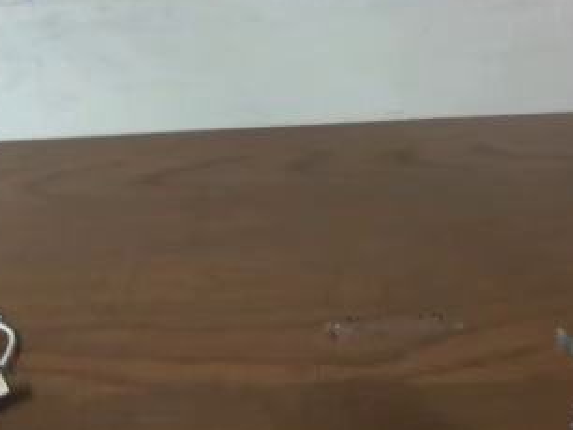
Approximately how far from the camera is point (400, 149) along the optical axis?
56.4cm

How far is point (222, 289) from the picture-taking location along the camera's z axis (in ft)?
1.300

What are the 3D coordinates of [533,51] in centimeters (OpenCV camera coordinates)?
(23.6, -15.7, 58.8)

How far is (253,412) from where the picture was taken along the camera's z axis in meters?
0.309

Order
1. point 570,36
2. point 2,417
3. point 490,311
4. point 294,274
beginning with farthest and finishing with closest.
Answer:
1. point 570,36
2. point 294,274
3. point 490,311
4. point 2,417

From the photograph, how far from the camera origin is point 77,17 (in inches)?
22.16

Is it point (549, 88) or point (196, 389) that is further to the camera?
point (549, 88)

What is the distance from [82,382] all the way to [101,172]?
0.875 ft

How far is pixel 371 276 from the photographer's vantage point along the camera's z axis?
15.82 inches

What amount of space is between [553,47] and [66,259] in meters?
0.483

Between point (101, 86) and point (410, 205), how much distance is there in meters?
0.329

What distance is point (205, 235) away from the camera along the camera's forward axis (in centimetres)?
45.3

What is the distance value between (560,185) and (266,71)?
285 millimetres

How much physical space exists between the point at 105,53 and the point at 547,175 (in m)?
0.418

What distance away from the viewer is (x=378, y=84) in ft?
1.975

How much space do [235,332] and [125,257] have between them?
0.388 ft

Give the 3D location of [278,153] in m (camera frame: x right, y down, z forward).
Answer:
(-0.008, -0.058, 0.568)

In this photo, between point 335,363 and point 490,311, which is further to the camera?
point 490,311

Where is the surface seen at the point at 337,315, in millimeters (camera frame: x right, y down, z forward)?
(31, 61, 370)

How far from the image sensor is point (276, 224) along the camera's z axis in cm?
46.4

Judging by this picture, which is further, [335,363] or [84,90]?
[84,90]

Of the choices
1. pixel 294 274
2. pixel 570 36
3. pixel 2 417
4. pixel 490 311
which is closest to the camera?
pixel 2 417

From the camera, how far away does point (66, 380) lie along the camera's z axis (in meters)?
0.332
